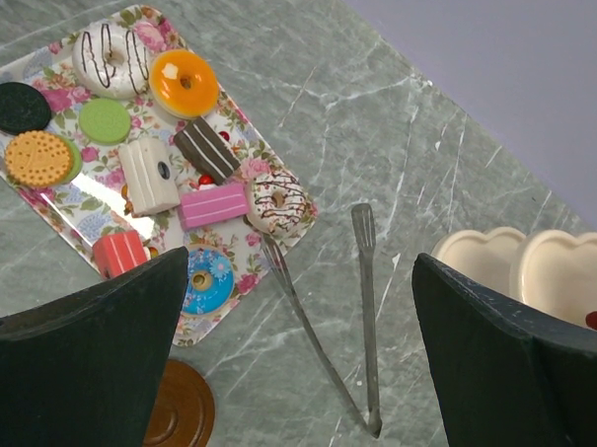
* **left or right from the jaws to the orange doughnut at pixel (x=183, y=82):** left
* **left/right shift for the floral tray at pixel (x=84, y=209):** left: 20.8 cm
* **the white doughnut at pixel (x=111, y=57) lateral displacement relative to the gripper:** left: 18.8 cm
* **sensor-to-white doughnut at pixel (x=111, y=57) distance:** 35.9 cm
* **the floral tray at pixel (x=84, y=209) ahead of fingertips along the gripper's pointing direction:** 14.2 cm
